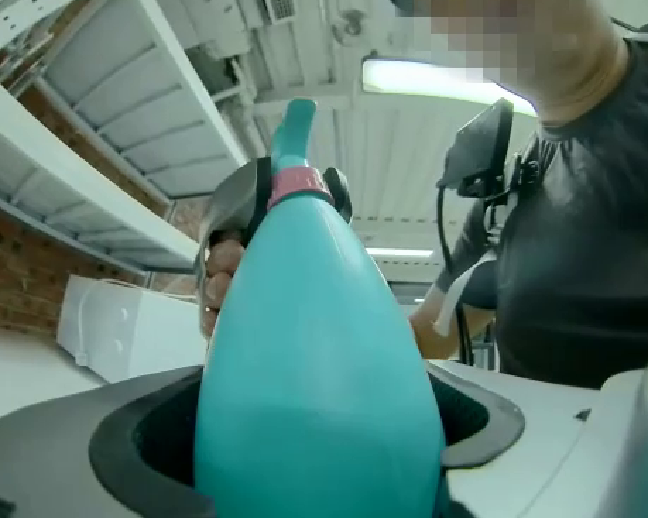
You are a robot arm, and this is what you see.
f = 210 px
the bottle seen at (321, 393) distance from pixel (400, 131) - 2.1 m
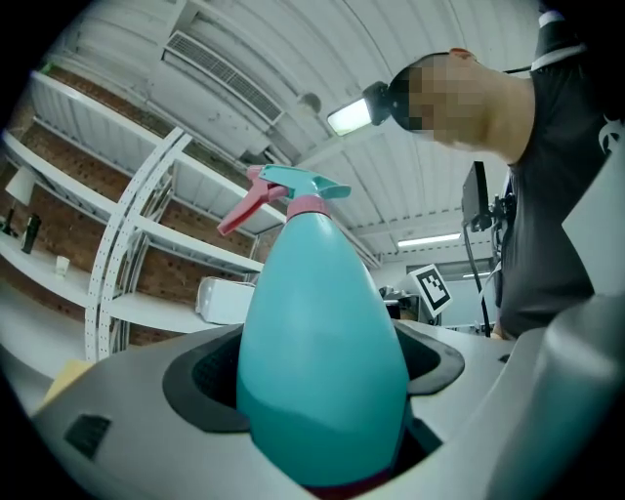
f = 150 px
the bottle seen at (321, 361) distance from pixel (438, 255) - 4.6 m
